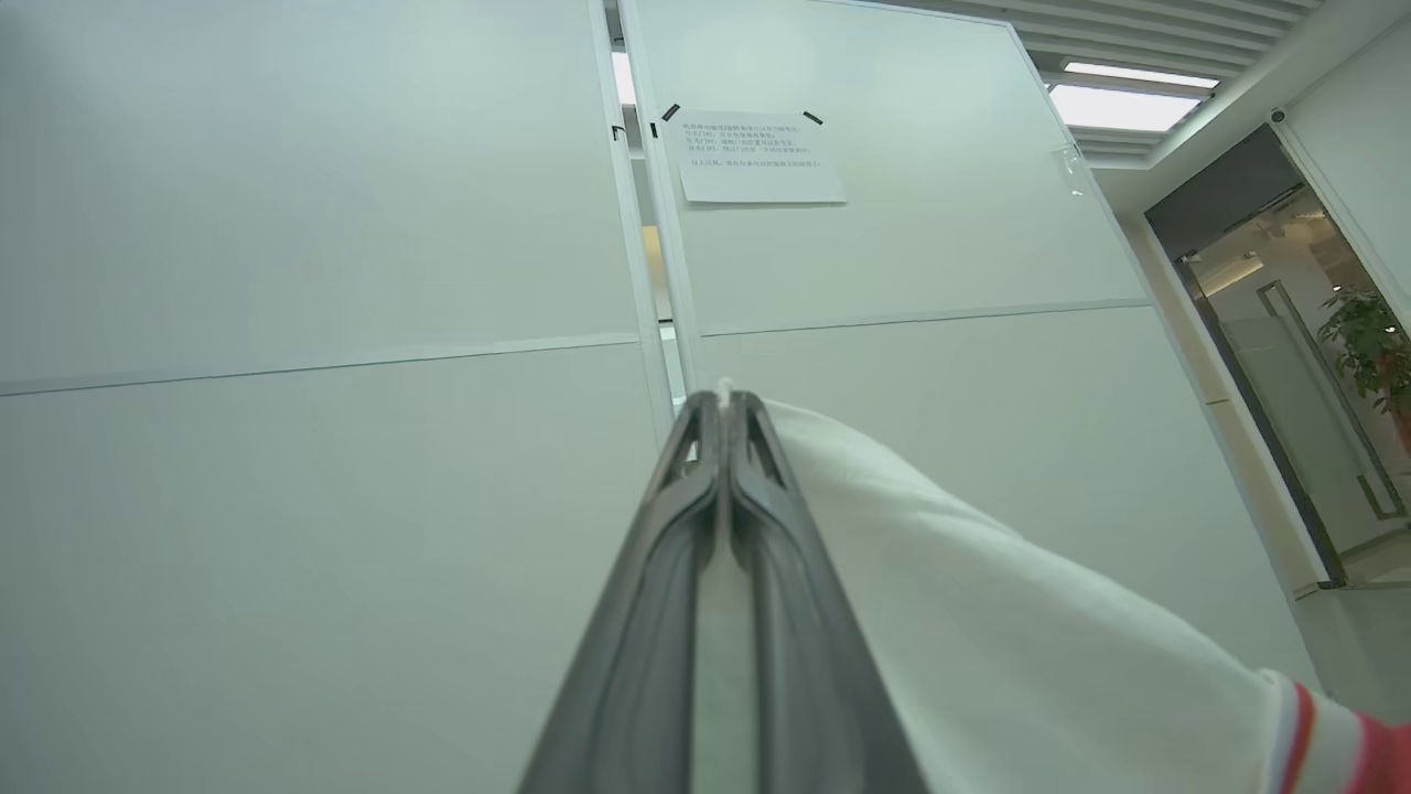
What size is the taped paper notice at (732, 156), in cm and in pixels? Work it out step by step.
True size ≈ 24.9 cm
Edge pixels: (671, 155), (832, 159)
Apparent size = √((832 - 671)² + (159 - 155)²) = 161 px
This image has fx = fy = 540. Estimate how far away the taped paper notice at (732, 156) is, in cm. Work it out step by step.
Depth = focal length · true size / apparent size = 540 · 24.9 / 161 = 83.5 cm
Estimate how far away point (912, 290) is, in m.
0.764
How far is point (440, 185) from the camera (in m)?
0.672
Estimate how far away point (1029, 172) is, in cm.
91.0
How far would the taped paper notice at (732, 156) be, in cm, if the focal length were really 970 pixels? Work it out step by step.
Depth = focal length · true size / apparent size = 970 · 24.9 / 161 = 150.0 cm
